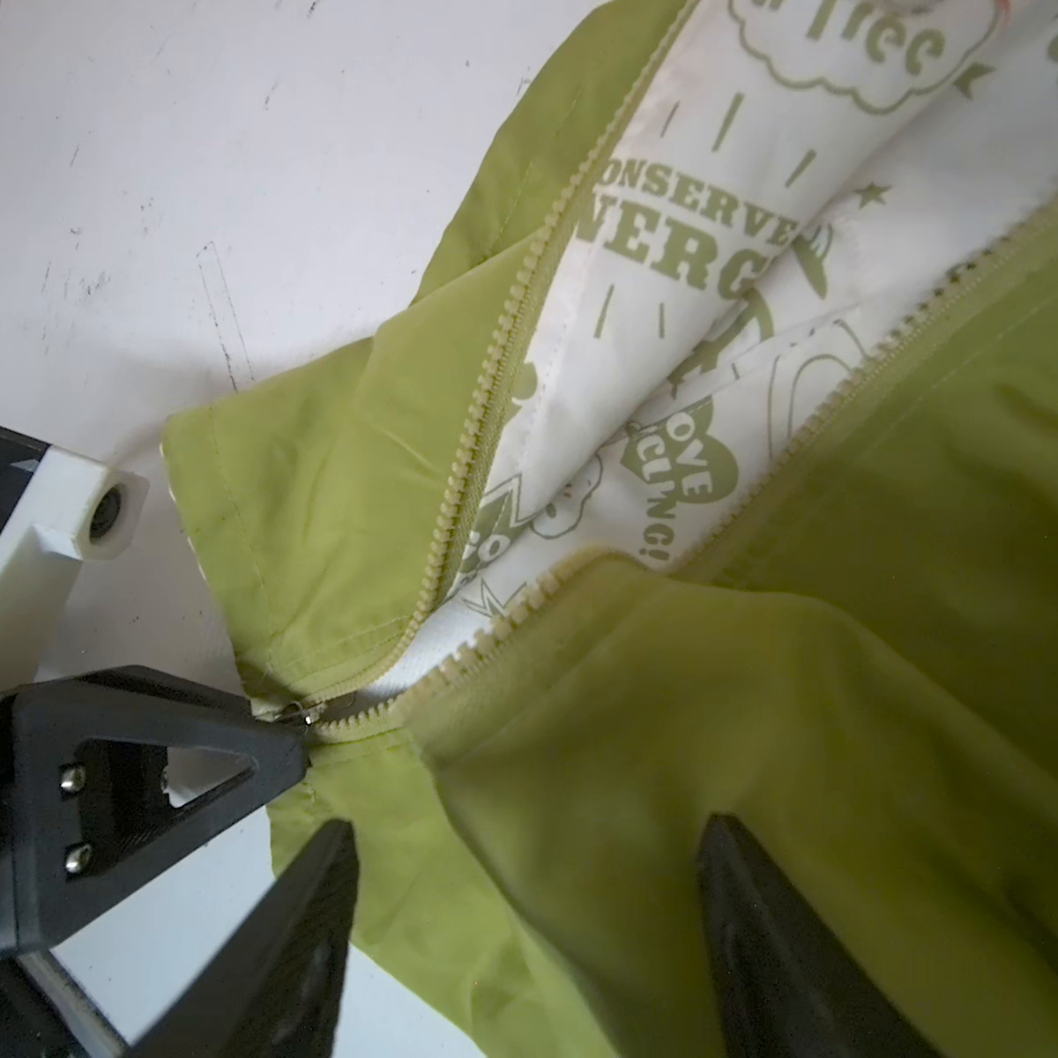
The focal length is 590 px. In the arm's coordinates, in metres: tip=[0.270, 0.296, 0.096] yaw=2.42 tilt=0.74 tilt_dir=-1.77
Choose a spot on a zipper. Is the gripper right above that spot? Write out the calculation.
Zipper: at (898, 350)
Spot straight below the gripper: (629, 760)
Offset right in the picture: about 0.067 m
Offset up in the picture: about 0.089 m
Picture right, in the arm's axes = (cos(yaw), sin(yaw)) = (cos(2.42), sin(2.42)) = (-0.751, 0.661)
Picture up, in the arm's axes = (-sin(yaw), cos(yaw)) = (-0.661, -0.751)
Move = offset right * picture right + offset up * picture up = 0.067 * (-0.751, 0.661) + 0.089 * (-0.661, -0.751) = (-0.109, -0.023) m
New position = tip + move = (0.270, 0.296) + (-0.109, -0.023) = (0.161, 0.273) m
Distance to move = sqrt((-0.109)^2 + (-0.023)^2) = 0.111 m
Lined up (within 0.02 m)? 0.111 >= 0.02, so no
